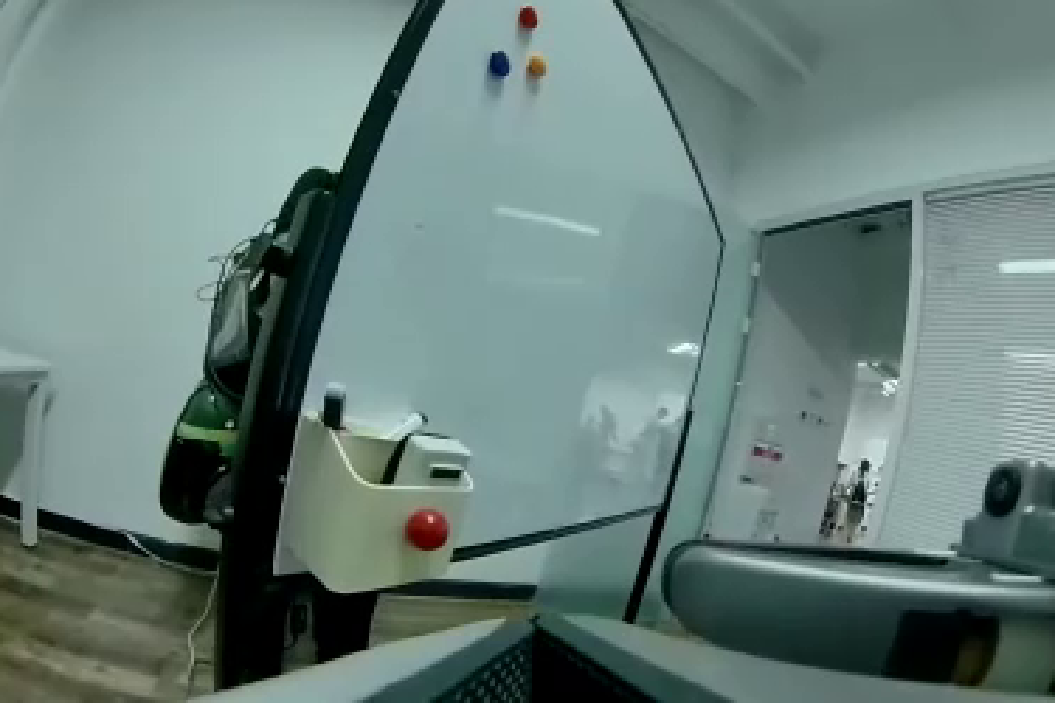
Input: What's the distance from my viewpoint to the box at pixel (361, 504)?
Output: 26.4 centimetres
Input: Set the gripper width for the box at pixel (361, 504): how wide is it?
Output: 14.3 centimetres
